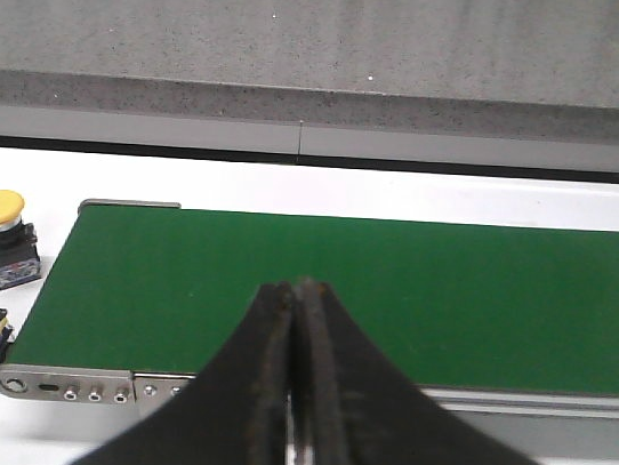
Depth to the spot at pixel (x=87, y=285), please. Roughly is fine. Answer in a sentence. The distance from the camera to the spot at pixel (x=87, y=285) comes out to 376 millimeters.
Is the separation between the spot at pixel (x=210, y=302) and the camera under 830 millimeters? yes
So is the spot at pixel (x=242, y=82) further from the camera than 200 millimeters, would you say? yes
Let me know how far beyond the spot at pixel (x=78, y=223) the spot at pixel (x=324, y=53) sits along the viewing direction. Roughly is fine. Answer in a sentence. Depth-wise, the spot at pixel (x=324, y=53) exceeds the spot at pixel (x=78, y=223) by 197 millimeters.
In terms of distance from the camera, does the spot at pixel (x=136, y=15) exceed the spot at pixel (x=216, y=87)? yes
